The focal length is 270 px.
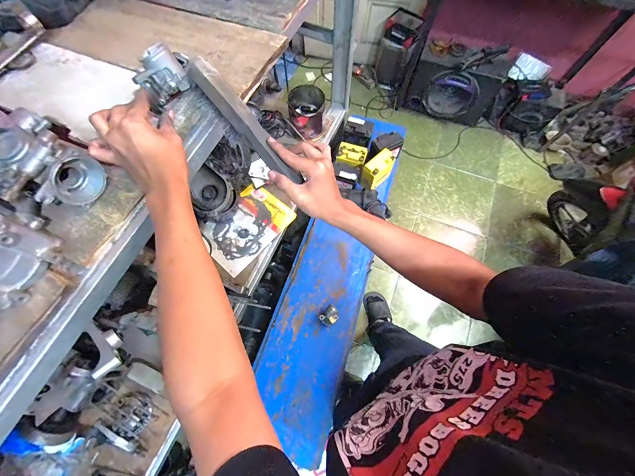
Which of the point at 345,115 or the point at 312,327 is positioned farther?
the point at 345,115

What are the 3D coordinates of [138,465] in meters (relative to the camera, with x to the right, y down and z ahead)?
(-0.482, 0.613, 0.723)

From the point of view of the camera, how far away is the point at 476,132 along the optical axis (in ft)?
5.576

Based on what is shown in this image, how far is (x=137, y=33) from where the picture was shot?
50.2cm

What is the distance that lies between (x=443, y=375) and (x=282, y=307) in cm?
65.5

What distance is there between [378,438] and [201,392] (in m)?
0.186

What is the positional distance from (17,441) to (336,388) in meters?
0.787

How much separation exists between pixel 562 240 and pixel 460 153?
70.9 centimetres

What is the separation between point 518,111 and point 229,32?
1.784m

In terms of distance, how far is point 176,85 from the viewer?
15.07 inches

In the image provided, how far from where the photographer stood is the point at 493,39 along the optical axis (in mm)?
1542

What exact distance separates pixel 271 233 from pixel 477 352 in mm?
767

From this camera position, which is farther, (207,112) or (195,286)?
(207,112)

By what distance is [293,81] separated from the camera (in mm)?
1949

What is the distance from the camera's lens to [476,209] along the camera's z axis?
152.4 centimetres

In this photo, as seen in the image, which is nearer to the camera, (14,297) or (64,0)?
(14,297)

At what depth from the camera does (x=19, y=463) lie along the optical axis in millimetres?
697

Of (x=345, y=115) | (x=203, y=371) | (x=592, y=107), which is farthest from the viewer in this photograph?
(x=592, y=107)

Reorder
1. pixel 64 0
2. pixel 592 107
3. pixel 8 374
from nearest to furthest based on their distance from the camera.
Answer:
pixel 8 374 → pixel 64 0 → pixel 592 107

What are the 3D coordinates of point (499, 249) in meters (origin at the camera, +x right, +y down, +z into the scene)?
(0.948, 0.058, 1.396)

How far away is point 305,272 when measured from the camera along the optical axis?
3.081 ft

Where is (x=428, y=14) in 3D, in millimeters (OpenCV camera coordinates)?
(633, -1280, 1534)

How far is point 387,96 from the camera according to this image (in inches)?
72.30
